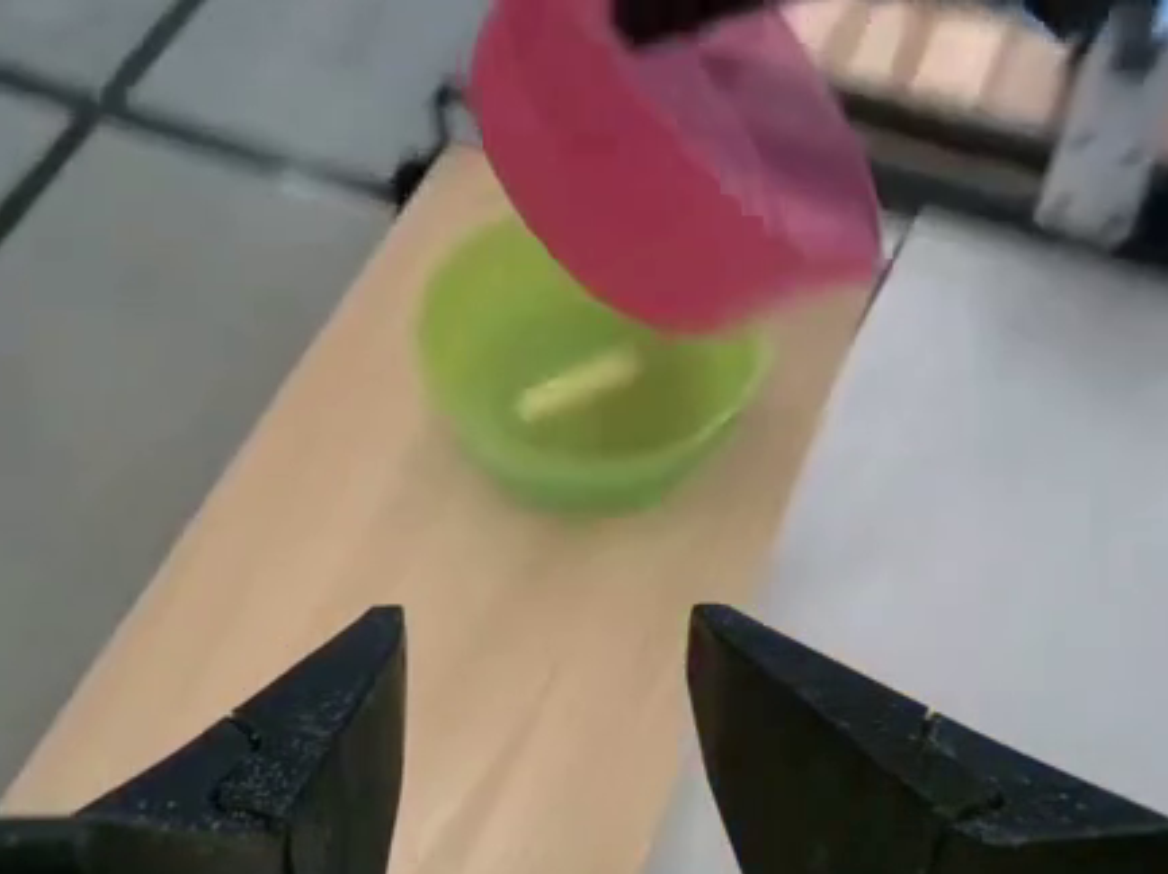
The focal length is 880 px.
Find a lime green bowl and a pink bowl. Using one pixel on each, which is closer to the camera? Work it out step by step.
Lime green bowl: at (584, 405), depth ≈ 33.5 cm
Pink bowl: at (662, 149), depth ≈ 20.7 cm
Depths: 20.7 < 33.5
Closer: pink bowl
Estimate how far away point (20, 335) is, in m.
1.637
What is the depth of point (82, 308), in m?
1.654
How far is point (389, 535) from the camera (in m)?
0.324
